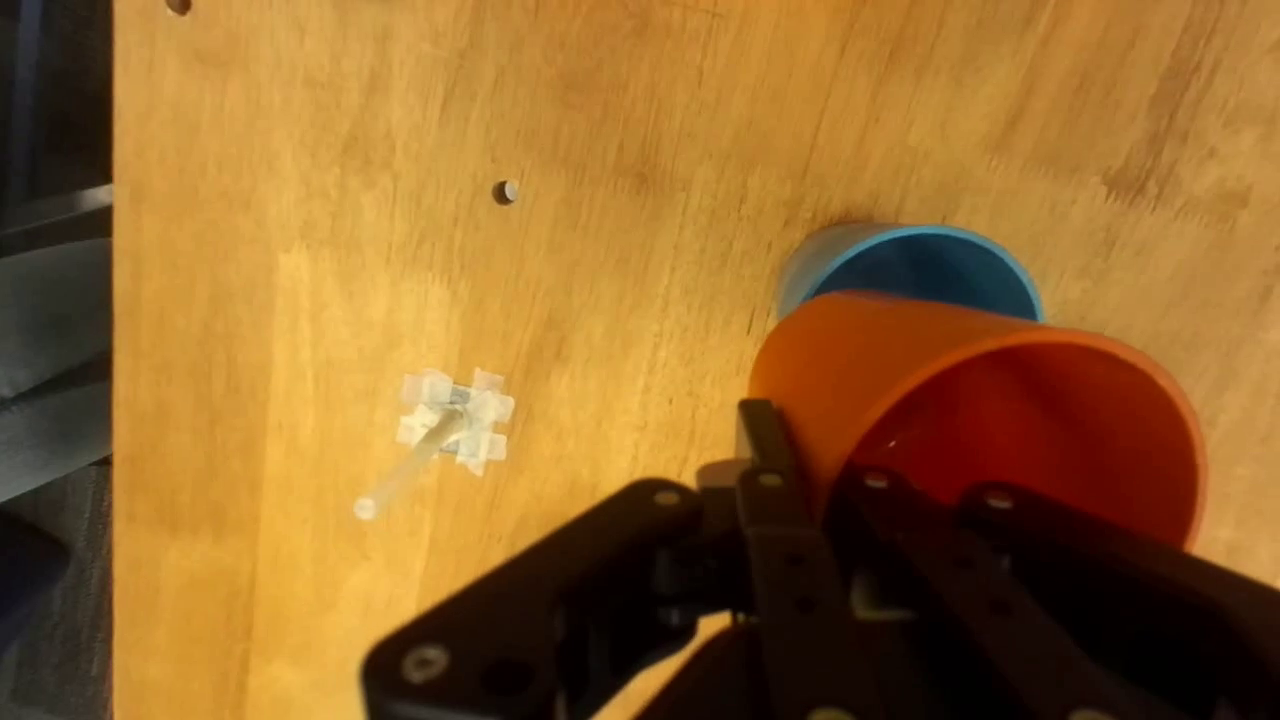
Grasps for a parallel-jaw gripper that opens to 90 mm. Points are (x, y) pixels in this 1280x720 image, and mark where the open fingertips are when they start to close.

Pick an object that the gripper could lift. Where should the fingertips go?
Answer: [[328, 465], [475, 483]]

